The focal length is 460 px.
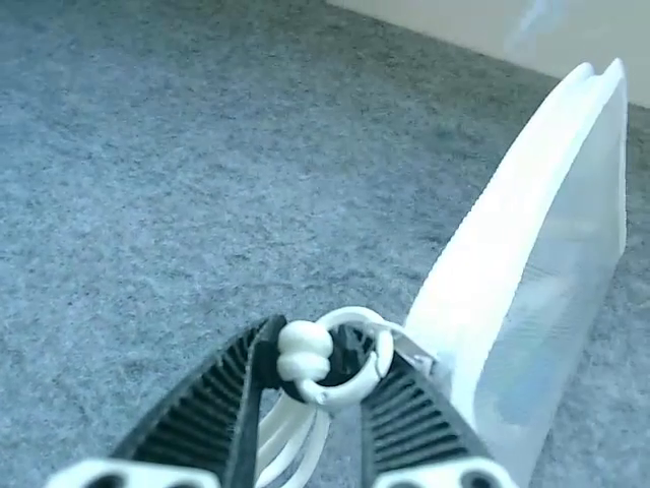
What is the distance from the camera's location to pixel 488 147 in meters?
0.33

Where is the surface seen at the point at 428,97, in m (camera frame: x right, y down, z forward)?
(0.072, -0.116, 0.362)

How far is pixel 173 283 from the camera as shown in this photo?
248 mm

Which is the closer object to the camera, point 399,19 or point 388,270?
point 388,270

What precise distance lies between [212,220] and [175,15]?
0.25 metres

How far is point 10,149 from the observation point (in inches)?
12.03

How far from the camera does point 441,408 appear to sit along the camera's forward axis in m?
0.09

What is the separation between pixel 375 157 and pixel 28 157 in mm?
230

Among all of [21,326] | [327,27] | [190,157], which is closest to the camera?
[21,326]

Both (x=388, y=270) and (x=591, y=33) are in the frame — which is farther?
(x=591, y=33)

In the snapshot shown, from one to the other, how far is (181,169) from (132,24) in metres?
0.20

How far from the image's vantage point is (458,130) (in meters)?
0.34

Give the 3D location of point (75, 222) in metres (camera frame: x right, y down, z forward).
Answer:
(-0.154, -0.013, 0.271)

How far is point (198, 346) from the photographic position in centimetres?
22.7

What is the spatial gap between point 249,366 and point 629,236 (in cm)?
26.9

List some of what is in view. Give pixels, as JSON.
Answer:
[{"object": "white zipper pull ring", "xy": [349, 351]}, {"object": "pouch", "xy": [537, 264]}]

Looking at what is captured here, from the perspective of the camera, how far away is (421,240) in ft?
0.90

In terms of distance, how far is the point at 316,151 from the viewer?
31.7 cm
